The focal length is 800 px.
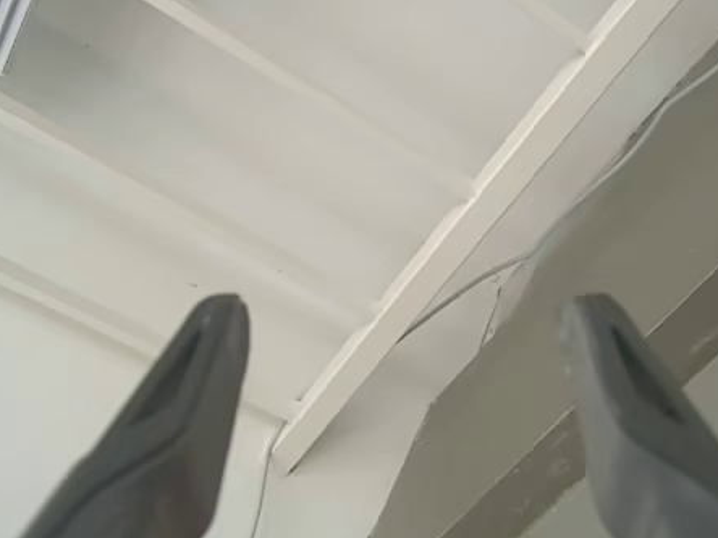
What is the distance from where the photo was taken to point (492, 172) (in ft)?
2.775

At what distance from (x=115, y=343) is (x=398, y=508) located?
0.435 metres

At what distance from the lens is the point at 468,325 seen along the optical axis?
119.4 centimetres

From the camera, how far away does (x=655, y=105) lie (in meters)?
0.994

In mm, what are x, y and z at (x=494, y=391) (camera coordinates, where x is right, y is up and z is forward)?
(174, -155, 1011)

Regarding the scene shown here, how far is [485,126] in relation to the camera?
1081 mm

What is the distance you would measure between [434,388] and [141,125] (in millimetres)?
555

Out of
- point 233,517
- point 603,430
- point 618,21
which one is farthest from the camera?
point 233,517

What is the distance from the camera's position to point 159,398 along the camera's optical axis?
0.092 metres

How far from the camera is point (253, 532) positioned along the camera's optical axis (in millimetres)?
1056

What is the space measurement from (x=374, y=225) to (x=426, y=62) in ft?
0.801

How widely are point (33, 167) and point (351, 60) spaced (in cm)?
42.9

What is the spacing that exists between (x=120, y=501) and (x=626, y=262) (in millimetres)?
868

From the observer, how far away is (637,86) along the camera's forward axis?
983mm

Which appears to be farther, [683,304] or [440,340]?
[440,340]

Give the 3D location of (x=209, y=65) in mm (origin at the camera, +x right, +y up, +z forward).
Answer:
(-194, 270, 1042)

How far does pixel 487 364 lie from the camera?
1075 mm

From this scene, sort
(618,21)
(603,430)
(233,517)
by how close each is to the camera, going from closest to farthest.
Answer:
1. (603,430)
2. (618,21)
3. (233,517)

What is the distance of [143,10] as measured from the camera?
1012 mm

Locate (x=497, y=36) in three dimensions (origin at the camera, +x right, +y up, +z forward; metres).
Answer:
(0.181, 0.303, 1.017)

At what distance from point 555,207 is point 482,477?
38.4 centimetres

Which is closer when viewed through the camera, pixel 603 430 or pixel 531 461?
pixel 603 430

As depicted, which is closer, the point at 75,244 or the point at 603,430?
the point at 603,430
